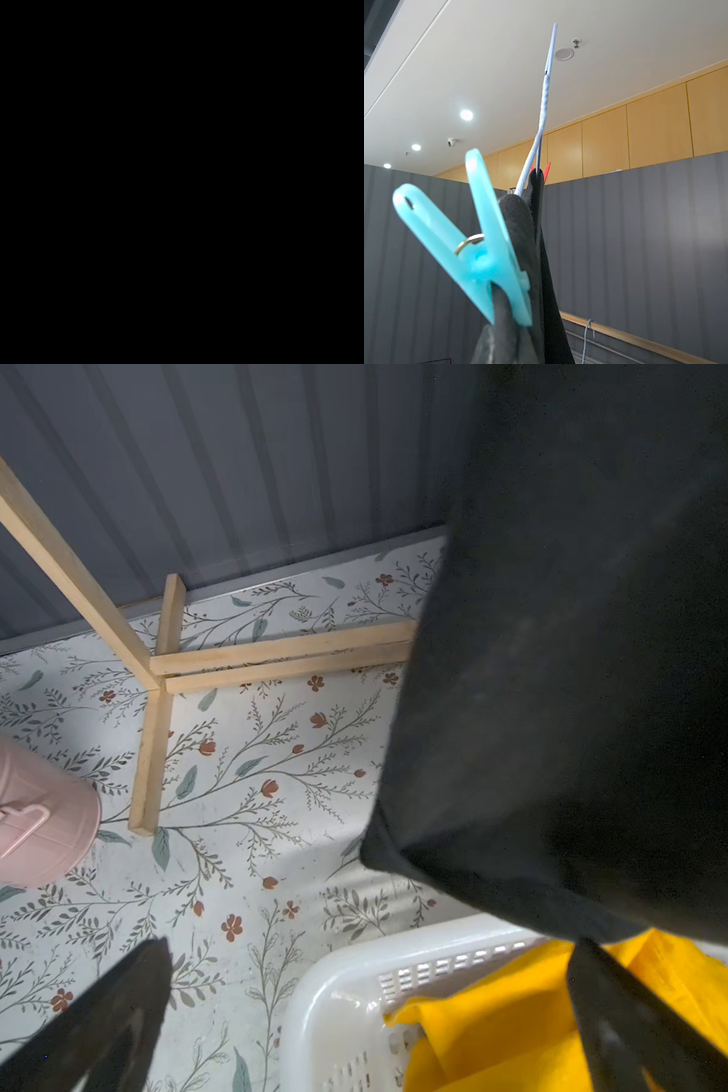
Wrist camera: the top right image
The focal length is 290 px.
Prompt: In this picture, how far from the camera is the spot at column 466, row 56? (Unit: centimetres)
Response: Looks like 205.8 centimetres.

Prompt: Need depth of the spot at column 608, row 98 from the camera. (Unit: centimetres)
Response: Looks like 274.7 centimetres.

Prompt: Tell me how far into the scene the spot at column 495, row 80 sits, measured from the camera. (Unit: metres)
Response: The depth is 2.376 metres.

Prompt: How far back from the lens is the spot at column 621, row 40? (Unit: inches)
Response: Its depth is about 79.0 inches.

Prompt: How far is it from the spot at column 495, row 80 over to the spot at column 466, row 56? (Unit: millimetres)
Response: Best guess: 362 millimetres.

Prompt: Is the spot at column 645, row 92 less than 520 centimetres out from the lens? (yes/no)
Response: Yes

